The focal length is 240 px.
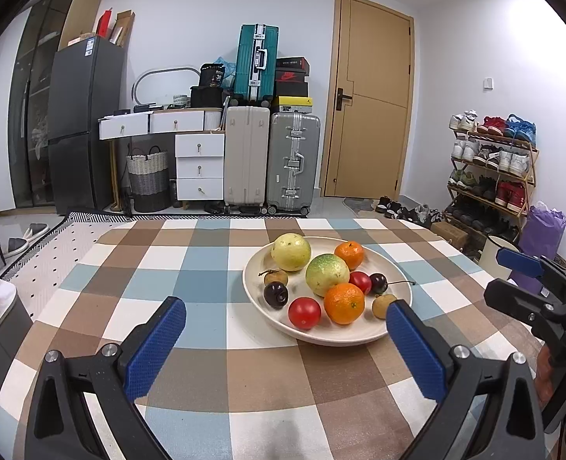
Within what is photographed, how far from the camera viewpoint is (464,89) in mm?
1607

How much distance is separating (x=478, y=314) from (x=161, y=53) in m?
2.998

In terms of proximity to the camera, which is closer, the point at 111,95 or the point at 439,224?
the point at 439,224

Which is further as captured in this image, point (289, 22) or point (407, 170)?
point (407, 170)

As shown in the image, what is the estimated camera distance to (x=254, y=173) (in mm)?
2075

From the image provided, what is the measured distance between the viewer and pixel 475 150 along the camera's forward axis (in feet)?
4.068

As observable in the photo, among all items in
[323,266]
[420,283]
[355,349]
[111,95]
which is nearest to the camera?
[355,349]

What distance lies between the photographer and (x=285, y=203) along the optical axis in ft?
7.131

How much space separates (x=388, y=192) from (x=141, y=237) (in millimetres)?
3099

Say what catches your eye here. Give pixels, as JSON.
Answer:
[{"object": "shoe rack", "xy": [491, 168]}, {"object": "cream plate", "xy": [356, 334]}]

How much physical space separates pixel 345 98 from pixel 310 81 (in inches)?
17.47

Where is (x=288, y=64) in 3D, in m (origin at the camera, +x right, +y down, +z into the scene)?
(0.048, -1.686, 2.030)

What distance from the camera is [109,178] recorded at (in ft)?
6.105

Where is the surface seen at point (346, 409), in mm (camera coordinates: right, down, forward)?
(50, 142, 146)

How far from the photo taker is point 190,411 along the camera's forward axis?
132mm

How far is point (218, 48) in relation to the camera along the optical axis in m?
1.919

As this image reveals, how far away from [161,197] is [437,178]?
2.850 m

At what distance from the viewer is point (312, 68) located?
2.189 metres
